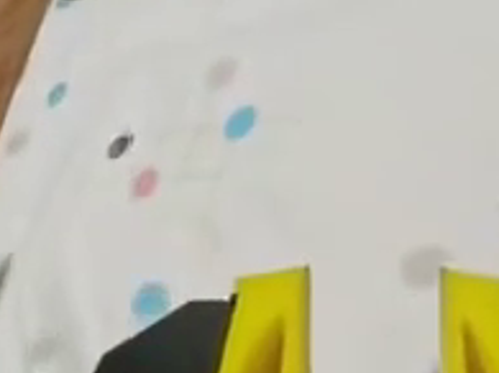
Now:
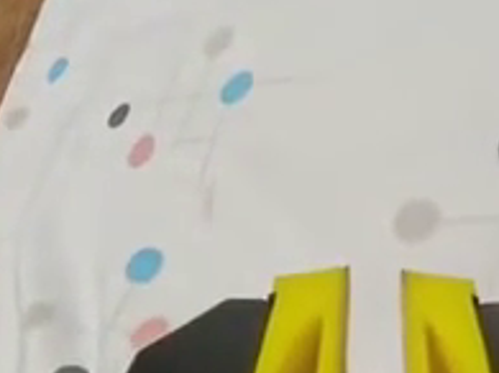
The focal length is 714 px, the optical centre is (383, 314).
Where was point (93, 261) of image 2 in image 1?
[98, 295]
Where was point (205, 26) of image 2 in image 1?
[208, 59]
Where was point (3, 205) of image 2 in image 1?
[5, 234]
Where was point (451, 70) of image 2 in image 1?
[457, 115]
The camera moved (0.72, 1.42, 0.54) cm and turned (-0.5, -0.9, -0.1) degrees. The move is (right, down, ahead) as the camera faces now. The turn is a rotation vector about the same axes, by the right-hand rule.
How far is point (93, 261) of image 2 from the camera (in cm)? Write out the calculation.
Match in image 1: (98, 295)
Lens distortion: too large to triangulate
Depth: about 35.6 cm
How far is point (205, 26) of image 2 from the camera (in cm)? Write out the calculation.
Match in image 1: (208, 59)
Lens distortion: too large to triangulate
Depth: about 37.5 cm
